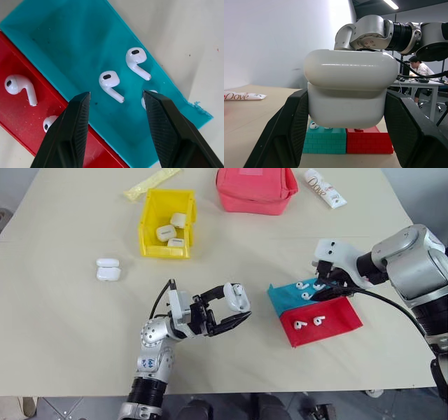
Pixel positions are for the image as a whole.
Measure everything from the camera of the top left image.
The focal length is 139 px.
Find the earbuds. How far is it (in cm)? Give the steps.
Location: (109, 81)
Edge pixels: (107, 71), (113, 98)
Apparent size = sqrt((113 - 107)**2 + (98 - 71)**2) = 28 px
Real size ~ 2.7 cm
Distance = focal length * real size / apparent size = 139 * 2.7 / 28 = 13.4 cm
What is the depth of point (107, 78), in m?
0.124
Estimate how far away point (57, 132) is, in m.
0.063
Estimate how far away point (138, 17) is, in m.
0.130
